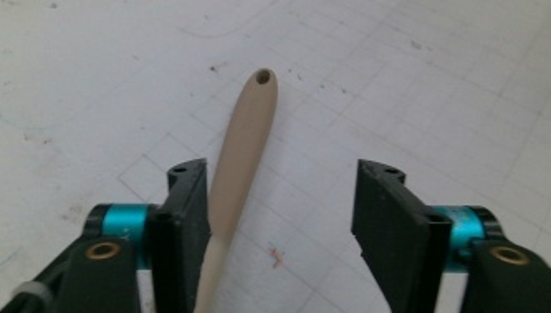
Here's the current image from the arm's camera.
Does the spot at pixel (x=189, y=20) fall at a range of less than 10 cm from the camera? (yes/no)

no

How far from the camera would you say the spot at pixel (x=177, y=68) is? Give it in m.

It's about 0.246 m away.

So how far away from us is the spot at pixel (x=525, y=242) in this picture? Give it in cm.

Close to 18.7 cm.

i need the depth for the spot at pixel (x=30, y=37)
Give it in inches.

Close to 10.2 in.

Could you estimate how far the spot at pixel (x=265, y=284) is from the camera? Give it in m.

About 0.167 m.

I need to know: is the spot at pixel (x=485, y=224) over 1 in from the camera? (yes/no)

yes

